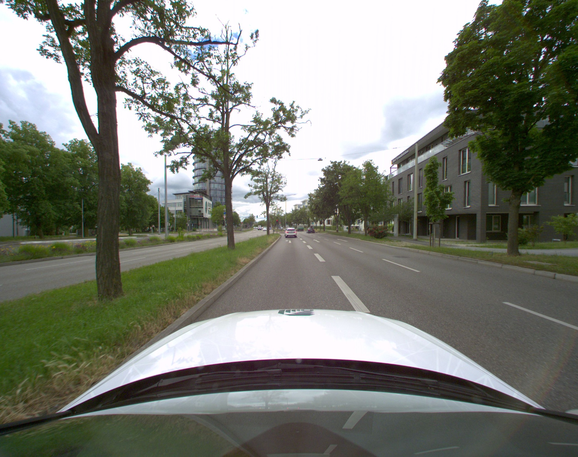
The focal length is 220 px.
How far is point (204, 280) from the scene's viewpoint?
5.44m

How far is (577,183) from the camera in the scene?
770 inches

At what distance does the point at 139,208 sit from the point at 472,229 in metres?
53.5

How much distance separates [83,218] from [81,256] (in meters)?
26.7

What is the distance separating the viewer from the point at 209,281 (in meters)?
5.38

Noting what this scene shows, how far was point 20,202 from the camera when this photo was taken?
101ft

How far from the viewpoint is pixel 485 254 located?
9.55 metres

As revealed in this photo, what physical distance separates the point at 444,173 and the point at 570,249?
16.3 metres

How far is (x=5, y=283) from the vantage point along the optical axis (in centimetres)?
697

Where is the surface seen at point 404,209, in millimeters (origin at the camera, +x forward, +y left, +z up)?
(29018, -14917, 2288)

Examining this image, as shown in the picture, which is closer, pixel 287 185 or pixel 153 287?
pixel 153 287

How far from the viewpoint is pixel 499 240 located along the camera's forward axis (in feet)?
75.2

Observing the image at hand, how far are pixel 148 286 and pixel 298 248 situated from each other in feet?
38.9

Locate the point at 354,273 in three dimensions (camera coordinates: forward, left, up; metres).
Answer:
(7.12, -2.03, -1.50)

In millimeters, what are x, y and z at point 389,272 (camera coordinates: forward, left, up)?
(7252, -3222, -1493)

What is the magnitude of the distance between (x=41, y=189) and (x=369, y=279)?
41.1 m

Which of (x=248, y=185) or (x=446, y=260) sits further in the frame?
(x=248, y=185)

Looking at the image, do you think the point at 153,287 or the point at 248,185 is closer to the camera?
the point at 153,287

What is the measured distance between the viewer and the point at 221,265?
7610mm

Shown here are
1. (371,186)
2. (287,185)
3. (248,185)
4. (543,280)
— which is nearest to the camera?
(543,280)

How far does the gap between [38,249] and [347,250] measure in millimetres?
19176

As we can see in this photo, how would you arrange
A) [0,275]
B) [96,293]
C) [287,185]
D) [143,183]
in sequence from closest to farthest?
1. [96,293]
2. [0,275]
3. [287,185]
4. [143,183]

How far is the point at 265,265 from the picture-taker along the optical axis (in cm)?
879
